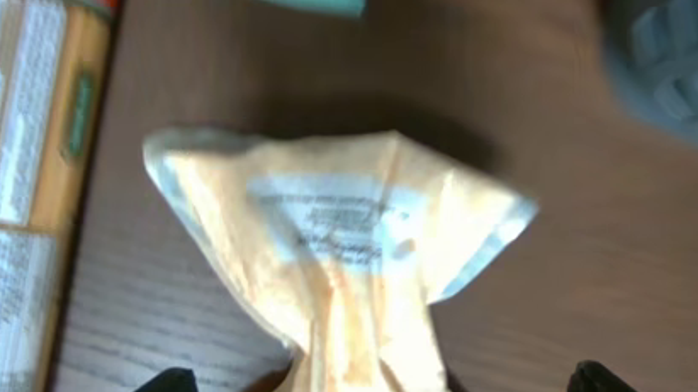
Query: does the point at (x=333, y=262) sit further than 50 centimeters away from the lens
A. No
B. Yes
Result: A.
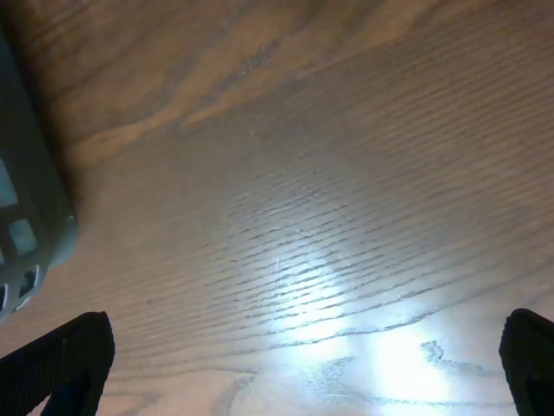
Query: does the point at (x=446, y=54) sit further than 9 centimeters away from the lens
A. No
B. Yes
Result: B.
